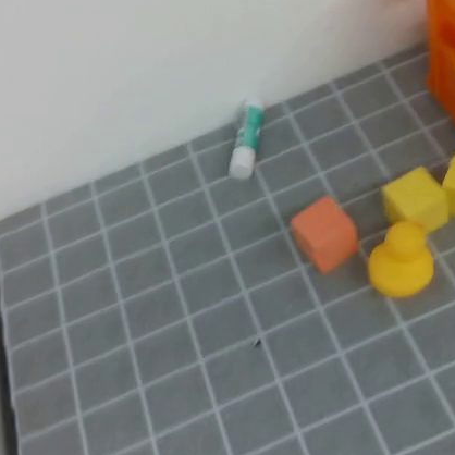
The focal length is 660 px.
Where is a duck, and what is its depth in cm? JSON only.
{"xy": [401, 261], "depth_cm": 47.6}
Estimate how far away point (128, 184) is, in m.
0.620
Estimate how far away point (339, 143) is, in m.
0.586
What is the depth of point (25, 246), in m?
0.607
